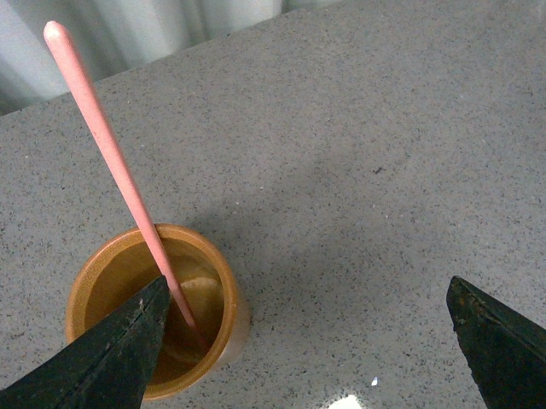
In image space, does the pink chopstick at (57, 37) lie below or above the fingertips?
In the image, the pink chopstick at (57, 37) is above the fingertips.
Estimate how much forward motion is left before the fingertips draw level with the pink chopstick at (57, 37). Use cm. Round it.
Something like 5 cm.
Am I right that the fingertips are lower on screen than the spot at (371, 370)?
No.
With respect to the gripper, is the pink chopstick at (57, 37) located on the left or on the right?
Should be left.
